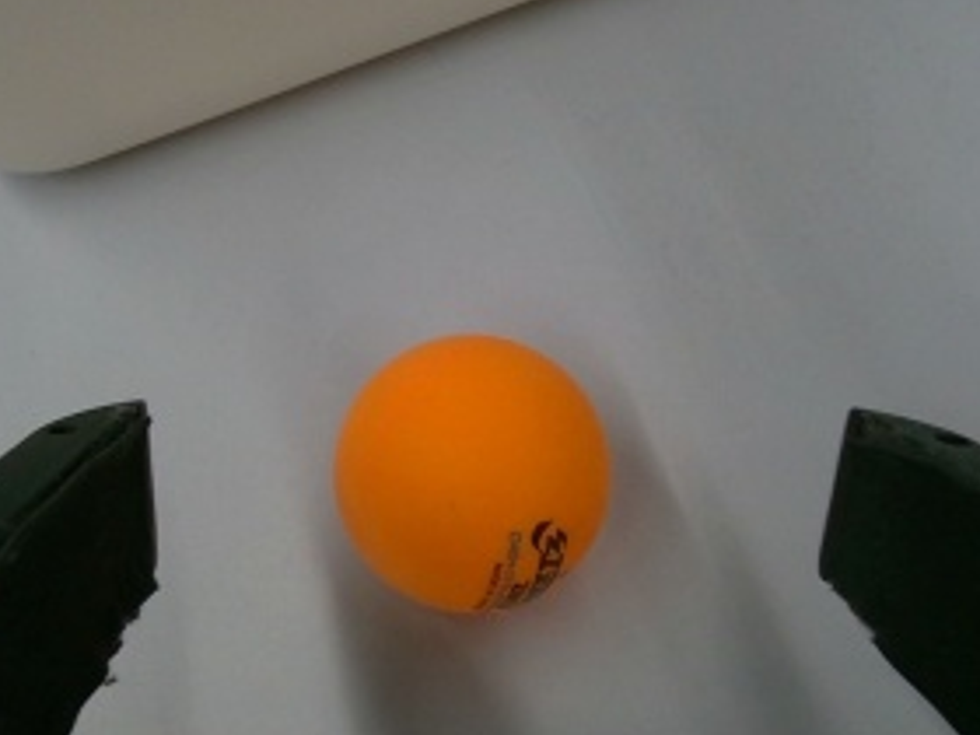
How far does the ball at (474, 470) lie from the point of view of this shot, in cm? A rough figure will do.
10 cm.
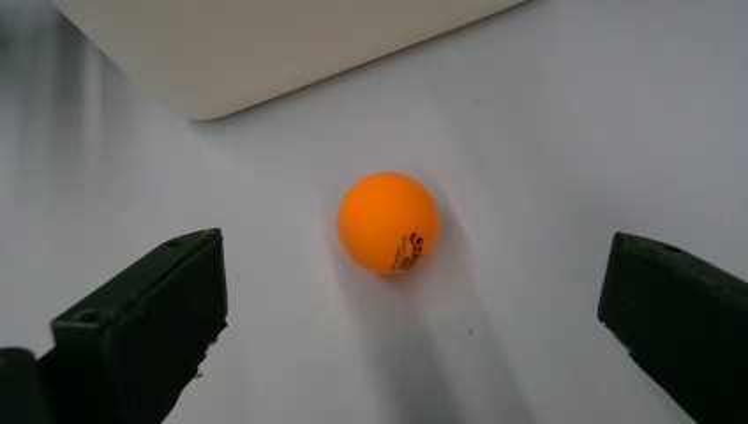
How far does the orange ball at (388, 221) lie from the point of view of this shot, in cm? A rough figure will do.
14 cm.
